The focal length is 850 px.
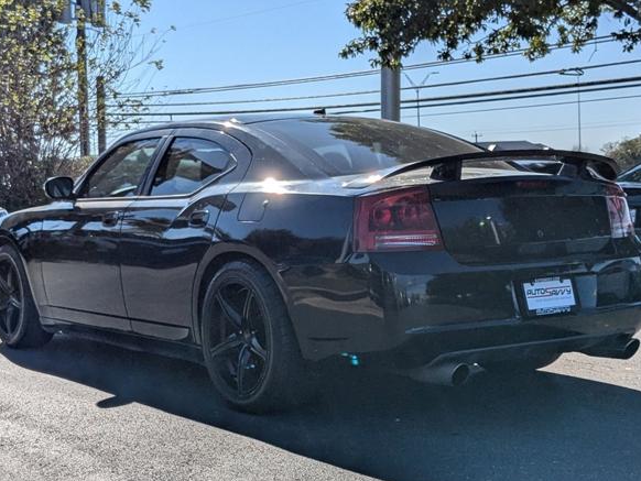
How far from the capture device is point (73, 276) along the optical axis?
18.3 ft

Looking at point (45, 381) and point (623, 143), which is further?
point (623, 143)

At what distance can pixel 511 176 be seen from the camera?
13.7 feet

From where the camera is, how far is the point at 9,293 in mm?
6442

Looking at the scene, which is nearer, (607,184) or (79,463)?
(79,463)

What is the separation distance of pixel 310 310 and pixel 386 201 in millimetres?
625

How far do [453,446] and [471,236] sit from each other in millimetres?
972

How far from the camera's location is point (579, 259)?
4.21 meters

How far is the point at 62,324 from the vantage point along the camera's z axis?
19.3 ft

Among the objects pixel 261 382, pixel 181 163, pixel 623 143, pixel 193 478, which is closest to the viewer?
pixel 193 478

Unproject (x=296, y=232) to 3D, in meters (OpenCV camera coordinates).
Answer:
(-0.11, -0.04, 4.09)

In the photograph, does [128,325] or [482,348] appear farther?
[128,325]

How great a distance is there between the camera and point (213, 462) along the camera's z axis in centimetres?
374

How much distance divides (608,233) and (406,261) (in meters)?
1.26

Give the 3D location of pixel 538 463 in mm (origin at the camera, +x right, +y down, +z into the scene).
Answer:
(931, 957, 3639)

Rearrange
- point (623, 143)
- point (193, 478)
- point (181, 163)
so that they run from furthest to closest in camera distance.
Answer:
point (623, 143)
point (181, 163)
point (193, 478)

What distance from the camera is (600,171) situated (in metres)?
4.78

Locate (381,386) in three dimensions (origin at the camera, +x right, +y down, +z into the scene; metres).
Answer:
(0.36, 0.85, 4.96)

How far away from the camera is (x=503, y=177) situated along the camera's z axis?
4.15 meters

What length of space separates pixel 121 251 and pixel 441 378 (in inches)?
87.3

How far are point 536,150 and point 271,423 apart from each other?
6.22ft

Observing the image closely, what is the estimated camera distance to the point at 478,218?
4.02m

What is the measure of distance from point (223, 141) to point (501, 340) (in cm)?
197
